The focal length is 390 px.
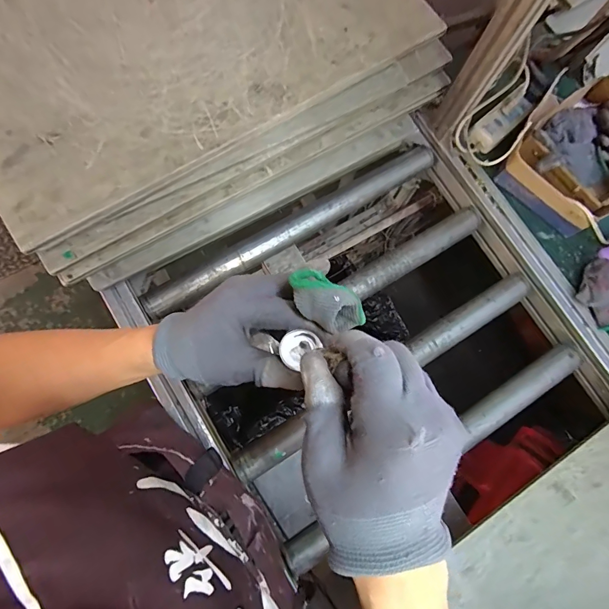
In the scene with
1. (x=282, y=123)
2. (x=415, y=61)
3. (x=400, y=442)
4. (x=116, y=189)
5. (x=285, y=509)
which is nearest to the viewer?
(x=400, y=442)

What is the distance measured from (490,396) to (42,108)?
2.626 feet

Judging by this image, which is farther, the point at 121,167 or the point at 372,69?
the point at 372,69

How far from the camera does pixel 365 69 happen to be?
0.58 meters

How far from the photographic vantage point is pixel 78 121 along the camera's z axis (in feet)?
1.73

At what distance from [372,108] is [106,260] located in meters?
0.47

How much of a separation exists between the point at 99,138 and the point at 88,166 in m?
0.04

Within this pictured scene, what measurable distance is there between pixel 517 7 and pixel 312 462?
598 mm

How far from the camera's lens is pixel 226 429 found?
0.88m

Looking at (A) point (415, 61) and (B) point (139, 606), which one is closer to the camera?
(B) point (139, 606)

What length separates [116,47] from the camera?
553 millimetres

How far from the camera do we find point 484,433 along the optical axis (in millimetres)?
623

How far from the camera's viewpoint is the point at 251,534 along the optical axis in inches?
15.07

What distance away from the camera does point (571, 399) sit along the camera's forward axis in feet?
3.52

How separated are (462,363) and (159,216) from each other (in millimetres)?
1197

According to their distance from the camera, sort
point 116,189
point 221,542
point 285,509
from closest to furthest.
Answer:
point 221,542 → point 116,189 → point 285,509

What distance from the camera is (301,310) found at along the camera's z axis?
25.9cm

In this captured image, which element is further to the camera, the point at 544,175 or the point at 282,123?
the point at 544,175

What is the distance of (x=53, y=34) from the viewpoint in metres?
0.57

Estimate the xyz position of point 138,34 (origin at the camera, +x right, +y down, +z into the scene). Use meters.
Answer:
(-0.238, -0.387, 0.560)

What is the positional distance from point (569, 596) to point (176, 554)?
0.66 metres

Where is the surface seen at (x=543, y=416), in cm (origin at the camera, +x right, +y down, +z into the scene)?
(67.5, 31.6, 110.5)

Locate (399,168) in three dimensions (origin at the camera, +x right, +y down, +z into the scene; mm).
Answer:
(176, -253, 727)
